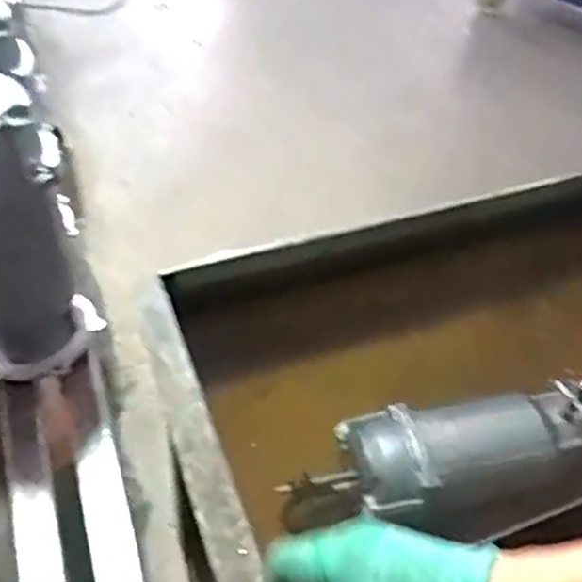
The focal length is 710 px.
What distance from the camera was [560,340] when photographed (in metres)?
1.010

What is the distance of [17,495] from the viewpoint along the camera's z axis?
0.663m

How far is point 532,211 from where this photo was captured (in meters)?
1.071

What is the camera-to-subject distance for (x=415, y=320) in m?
1.082

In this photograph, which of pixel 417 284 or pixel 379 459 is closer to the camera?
pixel 379 459

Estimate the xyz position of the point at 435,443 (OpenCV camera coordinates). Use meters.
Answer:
(0.165, 0.173, 0.824)

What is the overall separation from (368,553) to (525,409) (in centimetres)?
52.7

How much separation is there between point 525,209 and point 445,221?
16.9 cm

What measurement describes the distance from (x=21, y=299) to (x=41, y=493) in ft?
0.592

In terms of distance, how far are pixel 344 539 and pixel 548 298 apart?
706 millimetres

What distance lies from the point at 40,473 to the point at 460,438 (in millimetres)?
457

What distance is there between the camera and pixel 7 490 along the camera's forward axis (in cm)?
66.9

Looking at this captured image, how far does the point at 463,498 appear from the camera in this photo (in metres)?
0.849

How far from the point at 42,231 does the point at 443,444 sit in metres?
0.493

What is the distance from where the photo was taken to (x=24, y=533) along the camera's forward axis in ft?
2.092

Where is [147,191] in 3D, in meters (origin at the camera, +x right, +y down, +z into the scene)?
(-0.453, -0.314, 2.233)

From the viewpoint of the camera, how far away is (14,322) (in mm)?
695

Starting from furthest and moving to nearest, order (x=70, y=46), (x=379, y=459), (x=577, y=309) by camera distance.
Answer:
(x=70, y=46) → (x=577, y=309) → (x=379, y=459)

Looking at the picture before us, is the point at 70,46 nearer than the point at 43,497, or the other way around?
the point at 43,497

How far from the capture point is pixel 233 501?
66.5 cm

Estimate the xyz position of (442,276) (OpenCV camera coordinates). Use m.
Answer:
(0.220, -0.022, 1.039)

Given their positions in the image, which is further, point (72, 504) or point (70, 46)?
point (70, 46)

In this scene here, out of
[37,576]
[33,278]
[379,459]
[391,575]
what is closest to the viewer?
[391,575]
